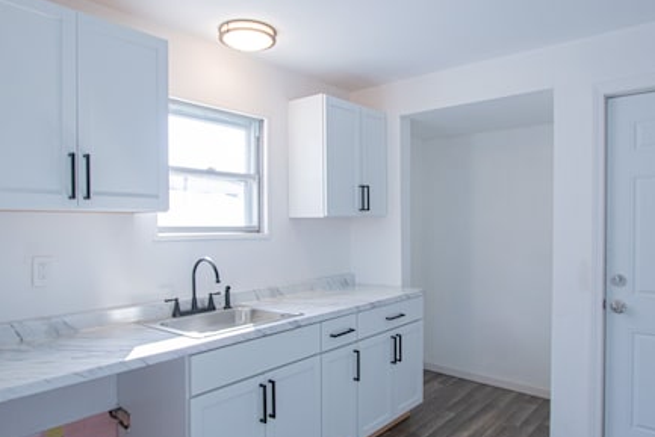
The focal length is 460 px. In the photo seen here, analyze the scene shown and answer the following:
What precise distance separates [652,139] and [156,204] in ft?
8.46

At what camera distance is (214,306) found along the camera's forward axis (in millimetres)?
2588

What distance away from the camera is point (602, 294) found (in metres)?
2.62

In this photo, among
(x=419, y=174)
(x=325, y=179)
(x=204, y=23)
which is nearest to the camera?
(x=204, y=23)

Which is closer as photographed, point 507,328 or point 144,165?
point 144,165

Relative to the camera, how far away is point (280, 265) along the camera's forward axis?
310cm

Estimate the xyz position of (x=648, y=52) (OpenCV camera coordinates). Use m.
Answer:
(1.69, -0.87, 2.46)

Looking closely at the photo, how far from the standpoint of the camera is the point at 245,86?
2908mm

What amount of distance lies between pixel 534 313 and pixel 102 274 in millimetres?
3179

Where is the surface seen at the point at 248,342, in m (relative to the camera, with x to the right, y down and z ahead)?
(-0.35, 0.55, 2.03)

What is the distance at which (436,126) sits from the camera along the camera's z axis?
3760 mm

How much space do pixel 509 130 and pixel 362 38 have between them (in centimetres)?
177

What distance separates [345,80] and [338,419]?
2.33 m

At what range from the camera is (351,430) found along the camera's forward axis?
262 centimetres

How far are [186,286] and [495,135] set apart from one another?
2785 millimetres

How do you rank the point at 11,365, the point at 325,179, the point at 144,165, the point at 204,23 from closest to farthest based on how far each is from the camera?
the point at 11,365 → the point at 144,165 → the point at 204,23 → the point at 325,179

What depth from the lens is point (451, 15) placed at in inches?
93.2

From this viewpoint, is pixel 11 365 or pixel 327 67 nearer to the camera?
pixel 11 365

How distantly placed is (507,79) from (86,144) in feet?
7.97

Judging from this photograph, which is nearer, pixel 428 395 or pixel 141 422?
pixel 141 422

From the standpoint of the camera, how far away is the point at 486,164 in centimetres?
395

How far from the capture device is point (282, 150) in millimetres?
3157

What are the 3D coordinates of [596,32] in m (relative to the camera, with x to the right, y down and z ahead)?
(1.49, -1.02, 2.58)
